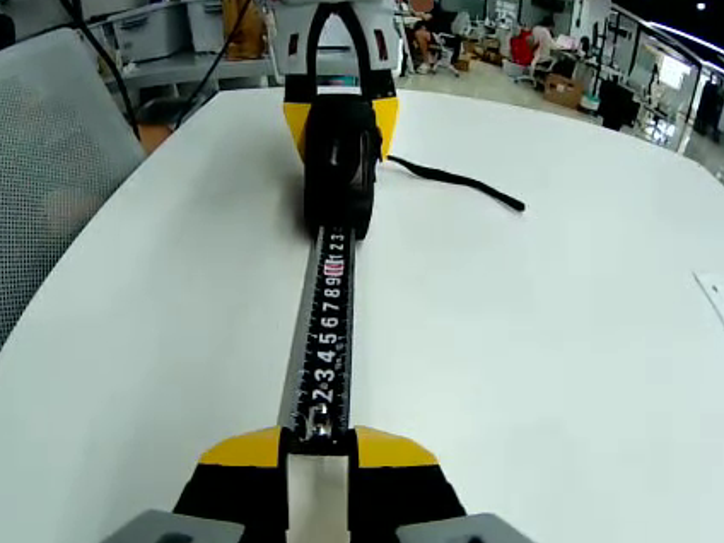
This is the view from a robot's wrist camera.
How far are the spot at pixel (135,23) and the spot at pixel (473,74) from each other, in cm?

about 426.3 centimeters

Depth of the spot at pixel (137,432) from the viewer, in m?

about 0.128 meters

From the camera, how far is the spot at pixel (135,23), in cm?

about 93.1 centimeters

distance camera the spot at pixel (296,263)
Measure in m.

about 0.220 meters

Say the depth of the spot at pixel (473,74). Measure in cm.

about 408.9 centimeters

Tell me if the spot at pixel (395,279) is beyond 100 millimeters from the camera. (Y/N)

Y

